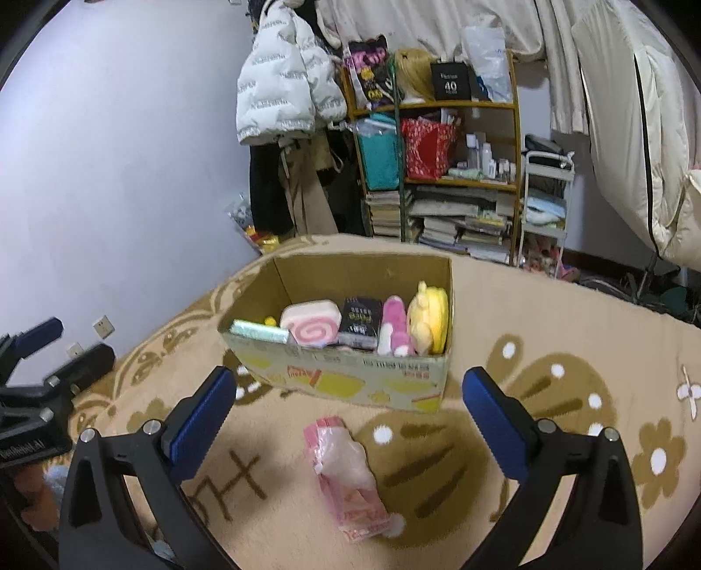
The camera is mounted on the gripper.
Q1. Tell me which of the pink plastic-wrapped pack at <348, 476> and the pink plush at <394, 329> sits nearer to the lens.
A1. The pink plastic-wrapped pack

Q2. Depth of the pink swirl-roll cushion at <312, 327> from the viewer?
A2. 0.33 m

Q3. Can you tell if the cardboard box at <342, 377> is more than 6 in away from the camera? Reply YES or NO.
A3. YES

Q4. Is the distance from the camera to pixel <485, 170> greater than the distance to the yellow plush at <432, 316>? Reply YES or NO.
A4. YES

